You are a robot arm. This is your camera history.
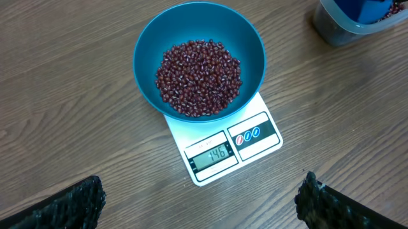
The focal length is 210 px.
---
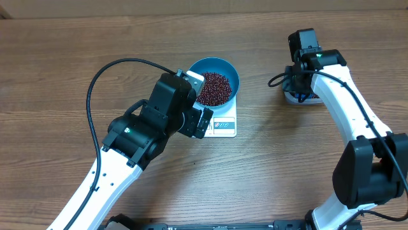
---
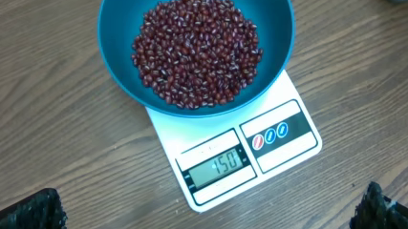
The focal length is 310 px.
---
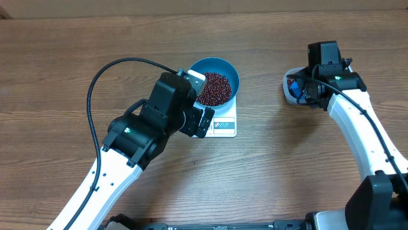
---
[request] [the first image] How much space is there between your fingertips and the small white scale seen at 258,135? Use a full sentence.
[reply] The fingertips are 243 millimeters from the small white scale seen at 258,135.
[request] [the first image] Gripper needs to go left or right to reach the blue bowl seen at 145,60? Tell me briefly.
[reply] I'm going with left.
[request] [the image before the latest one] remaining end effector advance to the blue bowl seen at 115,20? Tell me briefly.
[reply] 218 millimeters more.
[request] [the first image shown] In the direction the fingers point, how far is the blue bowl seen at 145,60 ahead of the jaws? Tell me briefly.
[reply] Roughly 221 millimeters ahead of the tips.
